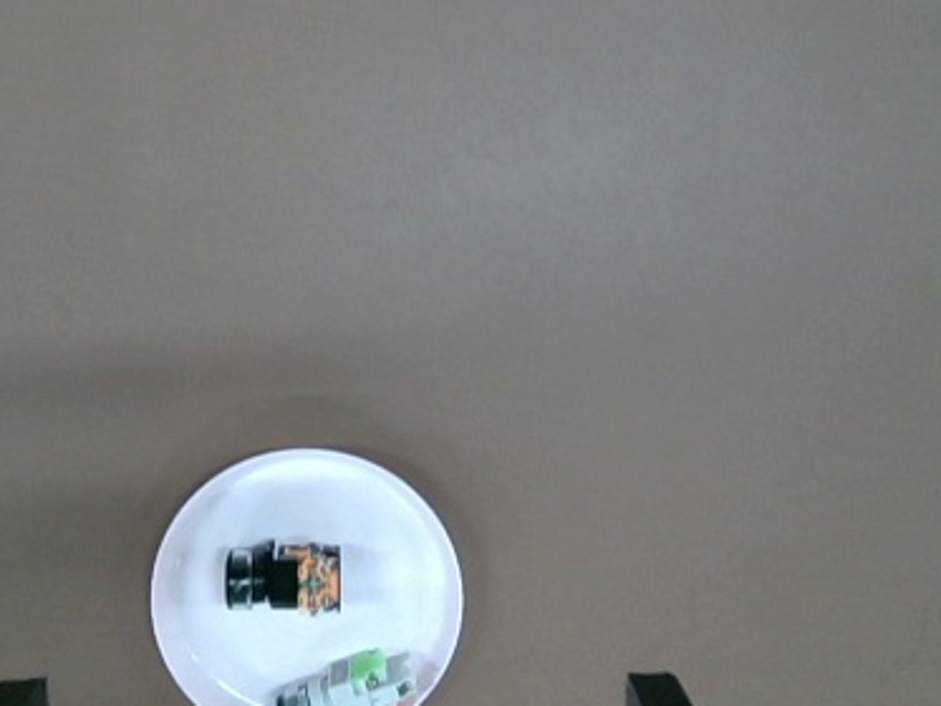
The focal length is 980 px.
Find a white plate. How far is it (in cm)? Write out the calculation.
Pixel: (230, 656)
Endpoints: (152, 600), (460, 600)
Apparent size = 460 - 152 = 308 px
Actual size ≈ 18.1 cm
Depth = focal length * actual size / apparent size = 980 * 18.1 / 308 = 57.6 cm
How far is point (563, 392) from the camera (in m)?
0.58
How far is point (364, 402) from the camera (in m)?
0.58
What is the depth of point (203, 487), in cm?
56.5
